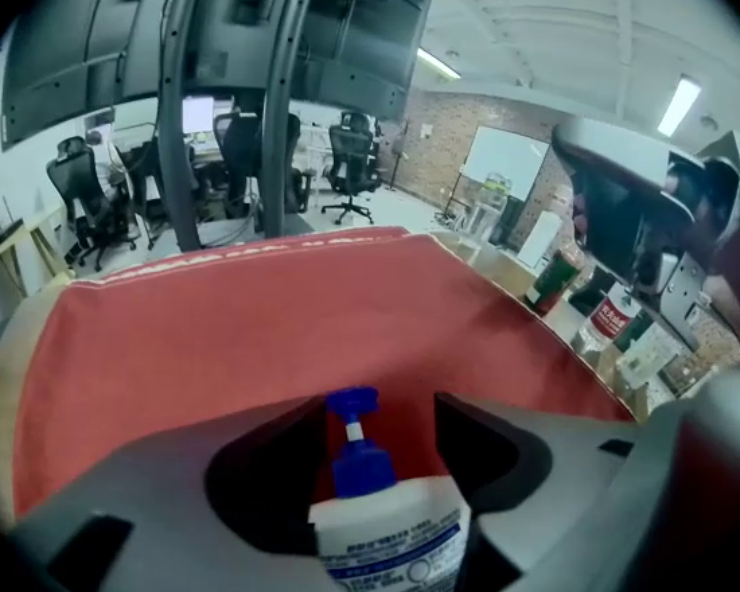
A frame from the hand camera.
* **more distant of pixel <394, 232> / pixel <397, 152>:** pixel <397, 152>
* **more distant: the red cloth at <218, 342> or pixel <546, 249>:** pixel <546, 249>
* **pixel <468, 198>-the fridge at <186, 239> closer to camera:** no fridge in view
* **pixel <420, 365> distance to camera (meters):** 0.2
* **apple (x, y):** not found
